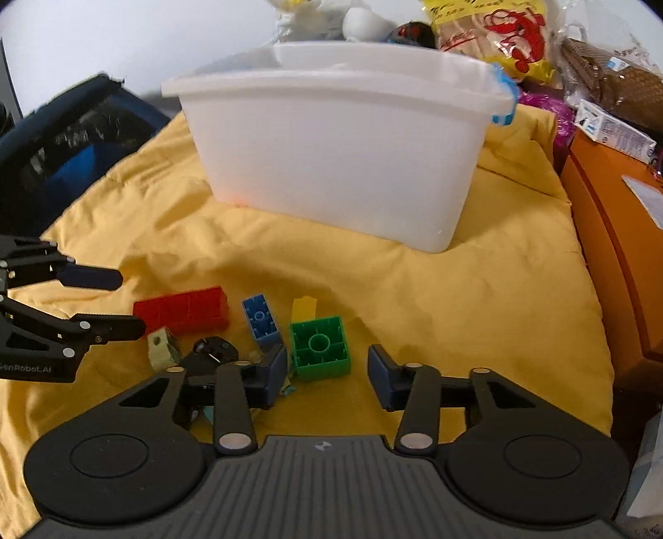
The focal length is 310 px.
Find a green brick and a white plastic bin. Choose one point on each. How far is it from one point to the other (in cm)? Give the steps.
Green brick: at (318, 345), depth ≈ 17.5 cm
White plastic bin: at (364, 137), depth ≈ 18.3 cm
Offset across the image ≈ 13.2 cm
Depth offset = 18.3 − 17.5 = 0.8 cm
Distance = √(offset across the image² + depth offset²) = √(13.2² + 0.8²) = 13.2 cm
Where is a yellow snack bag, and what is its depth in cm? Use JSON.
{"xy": [512, 44], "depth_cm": 29.5}
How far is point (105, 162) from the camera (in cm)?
53.6
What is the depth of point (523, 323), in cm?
18.5
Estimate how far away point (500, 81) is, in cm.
15.5
